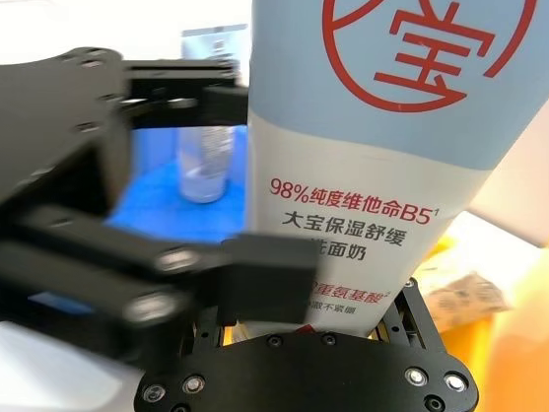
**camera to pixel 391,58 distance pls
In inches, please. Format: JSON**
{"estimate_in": 3}

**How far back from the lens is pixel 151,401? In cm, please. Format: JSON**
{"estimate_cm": 11}

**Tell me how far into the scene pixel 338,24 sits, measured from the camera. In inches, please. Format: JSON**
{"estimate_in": 3}

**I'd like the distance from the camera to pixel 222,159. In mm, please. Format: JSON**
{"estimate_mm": 331}

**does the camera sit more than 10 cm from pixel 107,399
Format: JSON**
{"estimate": true}

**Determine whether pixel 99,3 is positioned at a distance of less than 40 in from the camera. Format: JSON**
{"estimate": true}

